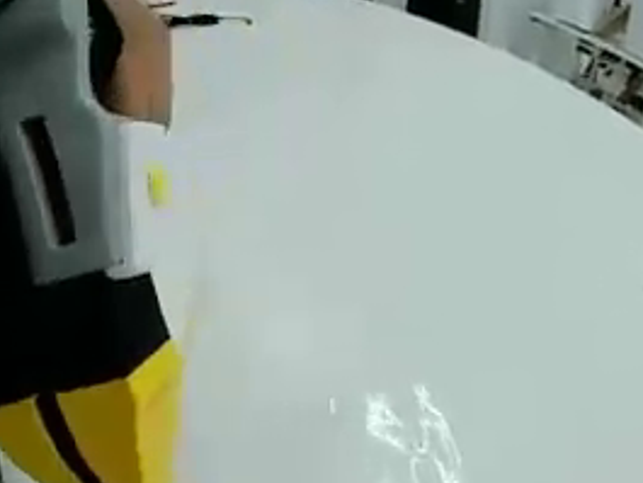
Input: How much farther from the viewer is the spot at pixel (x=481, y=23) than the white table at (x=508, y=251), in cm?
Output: About 207.0 centimetres.
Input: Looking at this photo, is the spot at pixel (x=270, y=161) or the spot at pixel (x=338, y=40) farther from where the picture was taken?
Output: The spot at pixel (x=338, y=40).
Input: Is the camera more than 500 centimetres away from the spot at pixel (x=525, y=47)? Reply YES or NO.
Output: NO.
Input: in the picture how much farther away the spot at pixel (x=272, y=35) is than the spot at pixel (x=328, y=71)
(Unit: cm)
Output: About 18.3 centimetres.
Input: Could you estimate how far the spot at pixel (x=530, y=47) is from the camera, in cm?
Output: About 272.1 centimetres.
